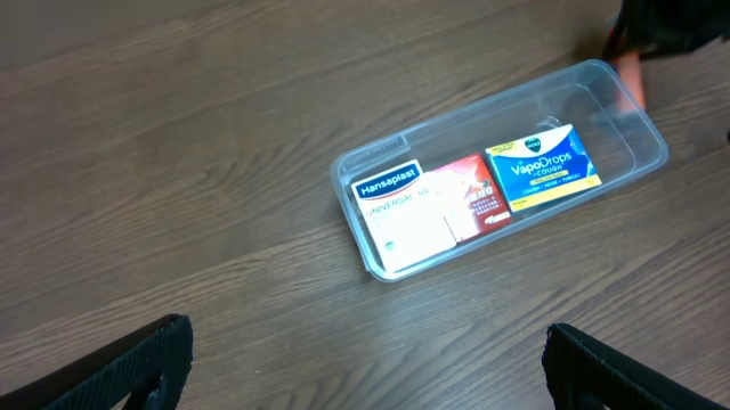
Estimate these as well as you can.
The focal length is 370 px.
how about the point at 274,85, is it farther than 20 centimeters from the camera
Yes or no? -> Yes.
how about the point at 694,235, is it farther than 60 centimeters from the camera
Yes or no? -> No.
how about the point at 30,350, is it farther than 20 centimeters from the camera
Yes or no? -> Yes.
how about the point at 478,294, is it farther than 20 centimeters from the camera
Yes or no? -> Yes.
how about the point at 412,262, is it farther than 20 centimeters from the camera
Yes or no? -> Yes.
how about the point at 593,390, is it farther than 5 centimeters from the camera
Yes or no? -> Yes.
